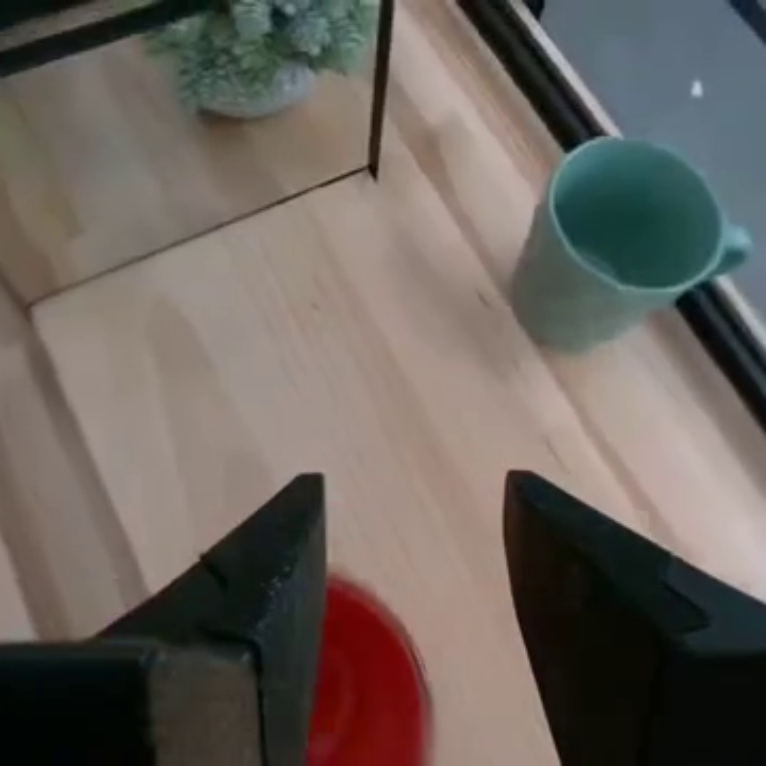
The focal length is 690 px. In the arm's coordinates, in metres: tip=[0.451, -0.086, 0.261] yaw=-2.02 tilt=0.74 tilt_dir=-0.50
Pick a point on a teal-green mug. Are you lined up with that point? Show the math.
Teal-green mug: pixel (633, 237)
Spot straight below the gripper: (350, 609)
Error right in the picture ≈ 0.151 m
Error up in the picture ≈ 0.193 m
Picture right, in the arm's axes = (cos(yaw), sin(yaw)) = (cos(-2.02), sin(-2.02)) = (-0.434, -0.901)
Picture up, in the arm's axes = (-sin(yaw), cos(yaw)) = (0.901, -0.434)
Move = error right · picture right + error up · picture up = 0.151 · (-0.434, -0.901) + 0.193 · (0.901, -0.434) = (0.108, -0.220) m
Goal = tip + move = (0.451, -0.086) + (0.108, -0.220) = (0.559, -0.306) m
Length of the move = √(0.108² + (-0.220)²) = 0.245 m
Lined up (within 0.02 m)? 0.245 ≥ 0.02, so no
